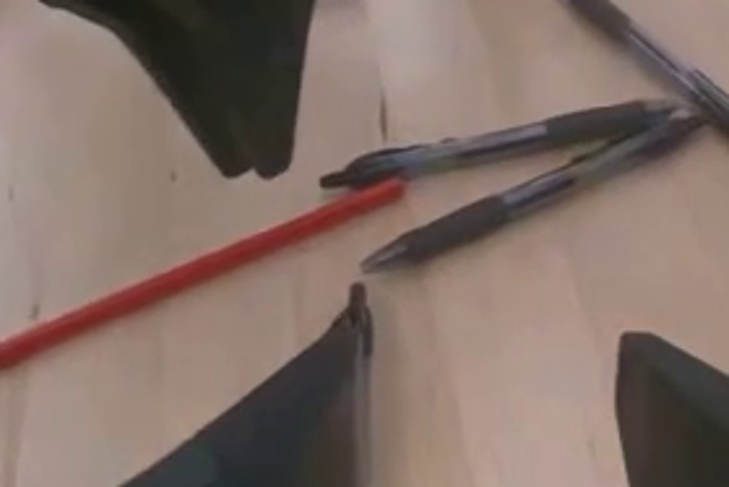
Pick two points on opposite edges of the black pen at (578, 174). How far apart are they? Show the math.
Real size ≈ 14.3 cm
Edge pixels: (366, 270), (703, 118)
Size in the image = √((703 - 366)² + (270 - 118)²) = 370 px
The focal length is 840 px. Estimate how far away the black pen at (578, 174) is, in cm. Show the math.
Distance = focal length · real size / size in the image = 840 · 14.3 / 370 = 32.5 cm
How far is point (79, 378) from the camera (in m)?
0.288
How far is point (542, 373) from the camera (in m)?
0.267
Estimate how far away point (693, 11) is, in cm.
37.2
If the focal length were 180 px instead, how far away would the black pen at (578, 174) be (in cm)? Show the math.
Distance = focal length · real size / size in the image = 180 · 14.3 / 370 = 7.0 cm
